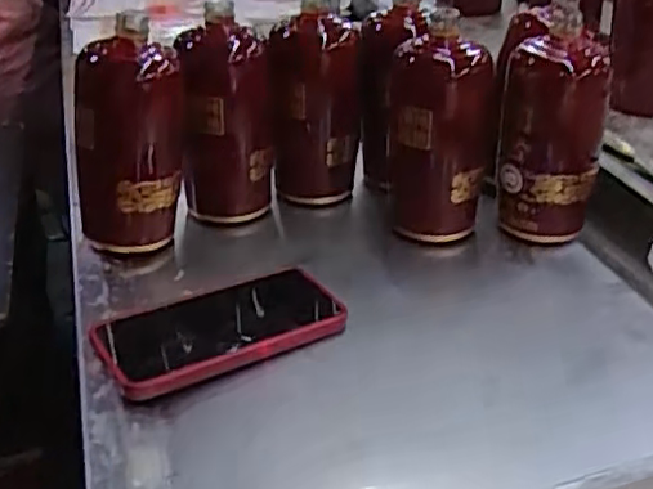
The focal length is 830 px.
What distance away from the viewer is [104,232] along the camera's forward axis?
0.694 metres

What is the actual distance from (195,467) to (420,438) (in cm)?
13.5

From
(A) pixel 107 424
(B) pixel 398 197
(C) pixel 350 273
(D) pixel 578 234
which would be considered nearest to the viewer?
(A) pixel 107 424

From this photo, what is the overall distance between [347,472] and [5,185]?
34.71 inches

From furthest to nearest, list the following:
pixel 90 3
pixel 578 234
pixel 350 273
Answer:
pixel 90 3 > pixel 578 234 > pixel 350 273

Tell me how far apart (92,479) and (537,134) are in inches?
17.03

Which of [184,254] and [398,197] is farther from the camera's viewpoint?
[398,197]

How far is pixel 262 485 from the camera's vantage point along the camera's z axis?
474 mm

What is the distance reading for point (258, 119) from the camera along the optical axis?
779mm

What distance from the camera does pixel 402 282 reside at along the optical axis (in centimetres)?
66.4

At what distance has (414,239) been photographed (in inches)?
28.32

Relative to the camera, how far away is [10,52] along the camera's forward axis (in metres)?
1.463

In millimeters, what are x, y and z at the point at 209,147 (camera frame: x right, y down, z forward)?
(-119, -99, 839)

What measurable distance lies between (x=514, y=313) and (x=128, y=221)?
319 millimetres

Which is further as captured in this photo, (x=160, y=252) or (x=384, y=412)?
(x=160, y=252)

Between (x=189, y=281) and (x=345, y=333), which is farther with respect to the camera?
(x=189, y=281)

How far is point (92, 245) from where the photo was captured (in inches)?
27.17

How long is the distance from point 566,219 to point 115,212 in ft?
1.244

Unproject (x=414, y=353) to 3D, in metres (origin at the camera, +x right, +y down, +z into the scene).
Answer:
(0.061, 0.076, 0.582)

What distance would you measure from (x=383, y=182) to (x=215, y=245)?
0.187m

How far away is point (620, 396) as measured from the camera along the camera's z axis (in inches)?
20.98

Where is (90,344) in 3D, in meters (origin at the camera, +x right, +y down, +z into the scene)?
(-0.160, 0.068, 0.570)

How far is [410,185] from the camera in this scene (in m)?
0.814
